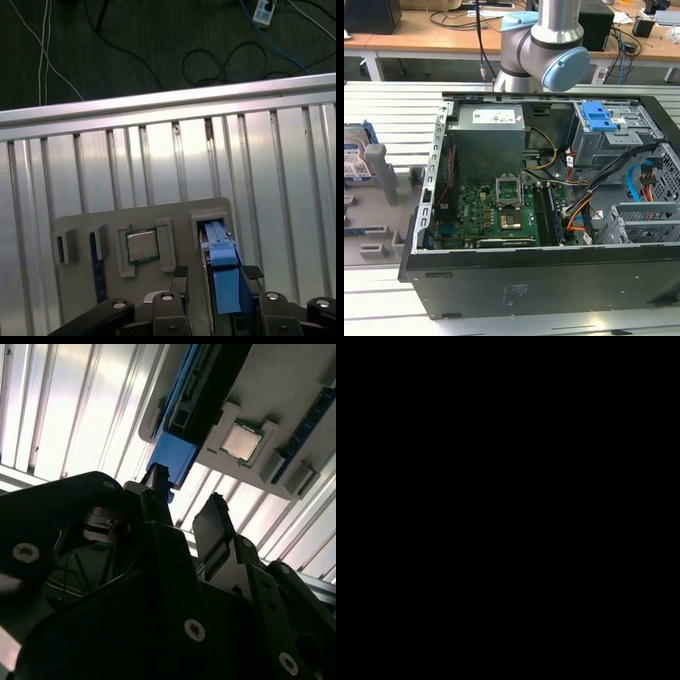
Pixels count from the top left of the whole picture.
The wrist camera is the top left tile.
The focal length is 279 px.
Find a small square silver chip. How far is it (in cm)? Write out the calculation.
Pixel: (142, 245)
Opposite edges: (140, 231), (144, 260)
Apparent size = sqrt((144 - 140)^2 + (260 - 231)^2) = 29 px
Real size ≈ 3.3 cm
Depth = focal length * real size / apparent size = 279 * 3.3 / 29 = 31.7 cm
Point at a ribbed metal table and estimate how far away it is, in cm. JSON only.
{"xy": [304, 176], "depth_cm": 33.8}
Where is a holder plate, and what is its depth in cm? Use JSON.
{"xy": [150, 213], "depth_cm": 32.4}
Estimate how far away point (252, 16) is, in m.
1.184
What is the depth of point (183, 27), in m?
1.179
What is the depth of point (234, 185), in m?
0.336
